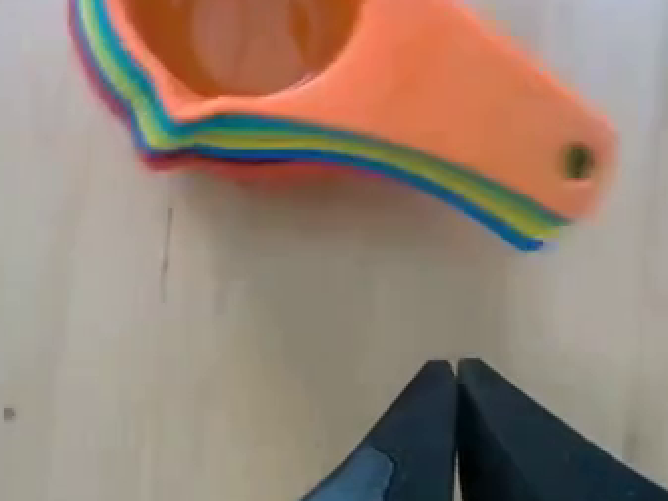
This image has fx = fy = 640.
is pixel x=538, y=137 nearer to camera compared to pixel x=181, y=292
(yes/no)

Yes.

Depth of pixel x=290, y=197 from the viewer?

Around 0.215 metres.

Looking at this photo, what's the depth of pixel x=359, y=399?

Around 0.210 metres.

